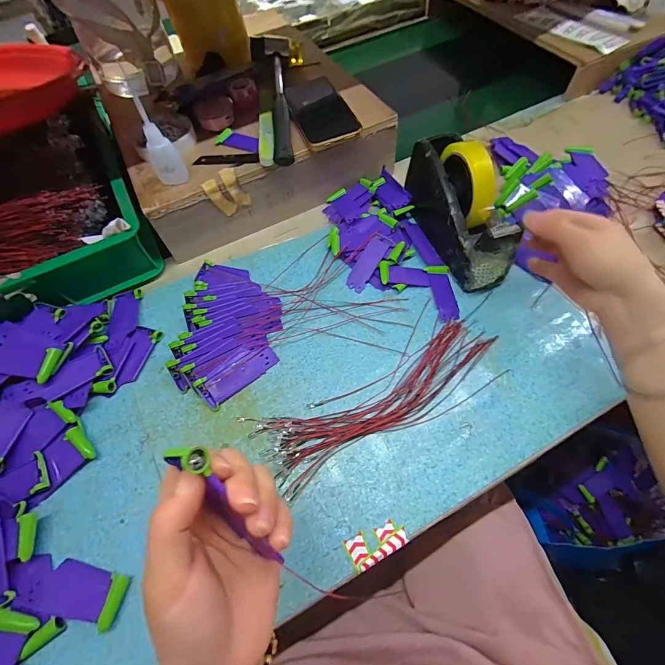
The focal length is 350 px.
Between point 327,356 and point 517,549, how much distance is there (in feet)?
1.061

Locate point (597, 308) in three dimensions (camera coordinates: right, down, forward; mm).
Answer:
(229, -21, 301)

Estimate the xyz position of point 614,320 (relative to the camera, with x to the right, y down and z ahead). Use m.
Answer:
(0.236, -0.010, 0.290)

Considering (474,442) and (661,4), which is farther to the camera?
(661,4)

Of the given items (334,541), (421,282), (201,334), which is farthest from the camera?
(421,282)

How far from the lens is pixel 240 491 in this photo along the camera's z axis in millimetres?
165

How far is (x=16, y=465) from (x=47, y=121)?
45.3 cm

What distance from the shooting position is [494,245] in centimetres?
36.7

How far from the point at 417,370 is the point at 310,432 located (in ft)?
0.434

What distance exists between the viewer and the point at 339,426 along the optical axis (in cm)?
35.3

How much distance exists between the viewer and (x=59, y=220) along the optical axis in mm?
415

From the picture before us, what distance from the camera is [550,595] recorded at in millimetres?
382

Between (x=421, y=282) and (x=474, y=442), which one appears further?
(x=421, y=282)

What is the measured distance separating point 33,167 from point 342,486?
57.2cm

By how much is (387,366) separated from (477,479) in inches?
5.46

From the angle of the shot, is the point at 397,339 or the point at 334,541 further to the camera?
the point at 397,339

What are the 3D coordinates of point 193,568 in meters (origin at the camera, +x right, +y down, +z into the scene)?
(-0.064, 0.110, 0.161)

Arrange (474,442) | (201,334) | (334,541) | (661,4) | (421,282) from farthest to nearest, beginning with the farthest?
(661,4) > (421,282) > (201,334) > (474,442) > (334,541)

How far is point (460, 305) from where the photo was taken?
420 millimetres

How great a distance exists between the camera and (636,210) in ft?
1.541

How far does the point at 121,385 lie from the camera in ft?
1.281

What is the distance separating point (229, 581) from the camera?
7.22 inches

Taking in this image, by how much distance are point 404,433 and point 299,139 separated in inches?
15.24
